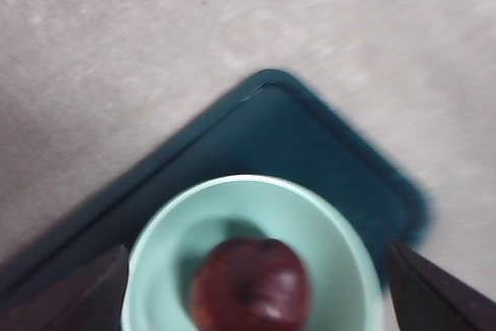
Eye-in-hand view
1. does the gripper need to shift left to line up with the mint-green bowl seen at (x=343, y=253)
No.
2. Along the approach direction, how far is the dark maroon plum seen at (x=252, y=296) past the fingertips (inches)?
3.2 inches.
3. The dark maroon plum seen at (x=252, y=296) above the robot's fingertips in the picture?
No.
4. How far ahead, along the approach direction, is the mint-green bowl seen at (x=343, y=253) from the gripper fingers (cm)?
11.1 centimeters.
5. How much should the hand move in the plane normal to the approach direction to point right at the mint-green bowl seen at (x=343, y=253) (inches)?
Right 1.8 inches / down 2.9 inches.
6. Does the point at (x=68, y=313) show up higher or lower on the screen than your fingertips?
Lower.
